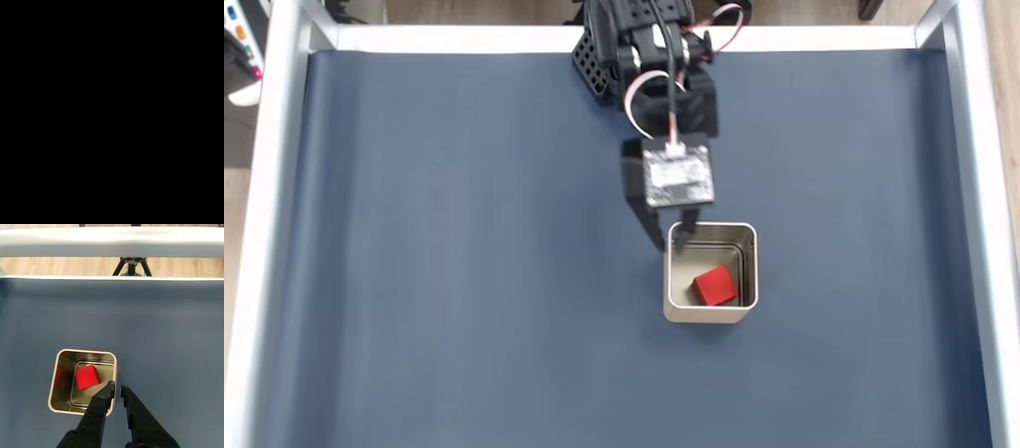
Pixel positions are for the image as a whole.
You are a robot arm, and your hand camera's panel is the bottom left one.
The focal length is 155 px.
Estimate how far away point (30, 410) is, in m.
0.26
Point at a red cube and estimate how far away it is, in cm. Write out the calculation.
Position in the image: (86, 376)
Edges: (77, 380), (97, 373)
Size in the image = sqrt((97 - 77)^2 + (380 - 373)^2) = 21 px
Physical size: about 3.5 cm
Distance = focal length * physical size / size in the image = 155 * 3.5 / 21 = 25.8 cm
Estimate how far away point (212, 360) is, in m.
0.28
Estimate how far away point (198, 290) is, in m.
0.30
